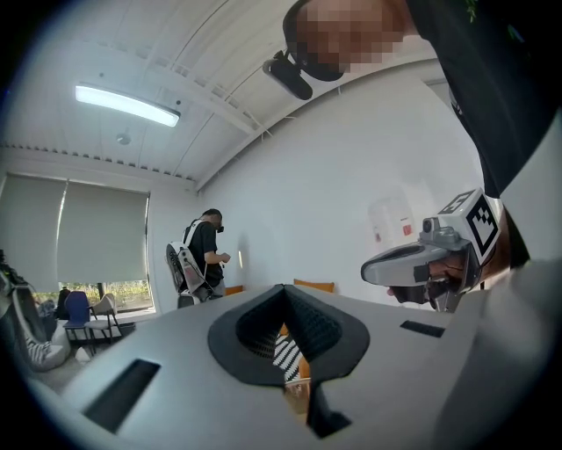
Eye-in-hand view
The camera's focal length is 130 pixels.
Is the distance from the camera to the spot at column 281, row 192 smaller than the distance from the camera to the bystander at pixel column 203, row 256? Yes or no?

no

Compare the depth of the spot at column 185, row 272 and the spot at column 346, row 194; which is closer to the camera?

That would be the spot at column 185, row 272.

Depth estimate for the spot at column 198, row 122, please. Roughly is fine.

4 feet from the camera.

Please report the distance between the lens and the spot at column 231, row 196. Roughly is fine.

Close to 7 feet.

